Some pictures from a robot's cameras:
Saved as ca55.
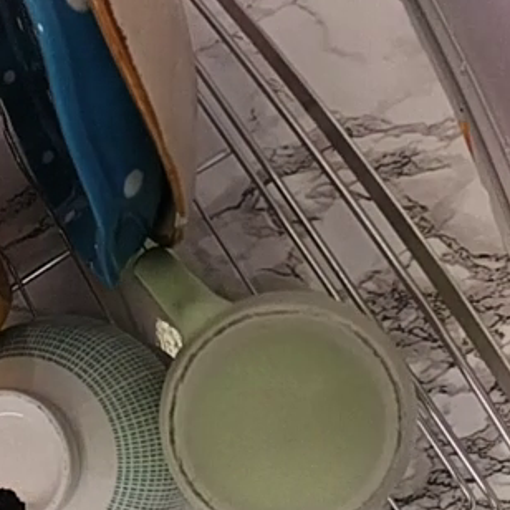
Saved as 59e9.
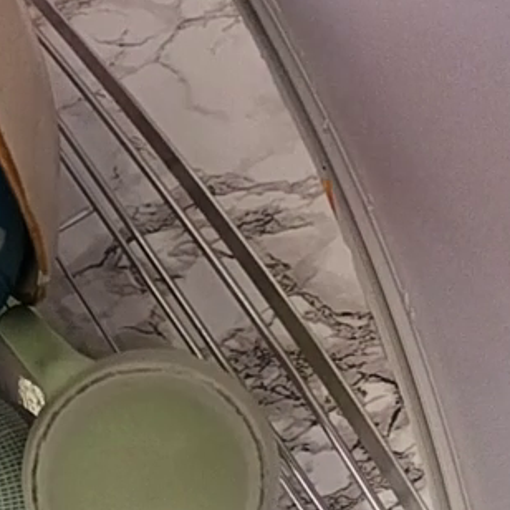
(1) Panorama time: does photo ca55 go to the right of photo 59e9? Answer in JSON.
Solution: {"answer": "no"}
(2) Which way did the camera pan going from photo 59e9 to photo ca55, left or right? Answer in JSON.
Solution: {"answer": "left"}
